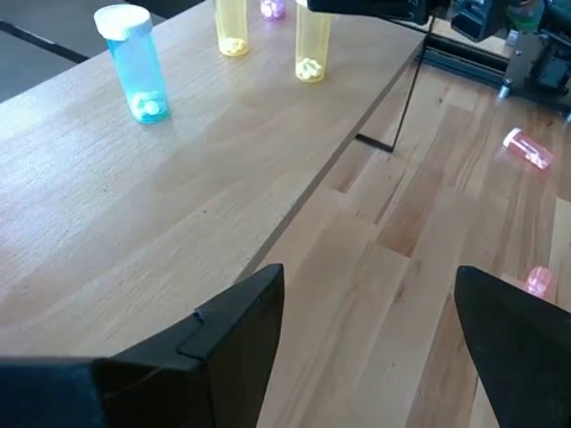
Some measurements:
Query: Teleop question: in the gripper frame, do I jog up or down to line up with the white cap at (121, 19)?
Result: up
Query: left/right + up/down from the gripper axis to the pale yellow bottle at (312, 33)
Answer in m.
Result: 0.032 metres to the left and 0.084 metres up
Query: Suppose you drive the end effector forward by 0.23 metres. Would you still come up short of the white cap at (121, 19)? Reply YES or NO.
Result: NO
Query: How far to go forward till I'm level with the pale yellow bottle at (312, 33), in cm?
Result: 19.1 centimetres
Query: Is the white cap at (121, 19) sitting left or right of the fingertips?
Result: left
